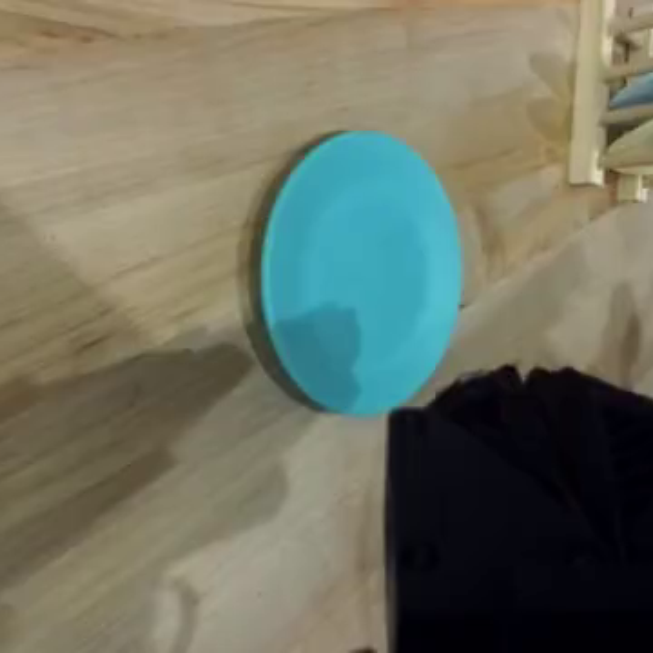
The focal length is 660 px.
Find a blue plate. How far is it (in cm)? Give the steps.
Pixel: (363, 251)
Edge pixels: (361, 133), (361, 414)
Apparent span = 414 − 133 = 281 px
Actual span ≈ 11.3 cm
Depth = focal length × actual span / apparent span = 660 × 11.3 / 281 = 26.5 cm
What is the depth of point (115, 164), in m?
0.20
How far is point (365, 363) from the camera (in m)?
0.28
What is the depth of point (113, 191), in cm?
19.8
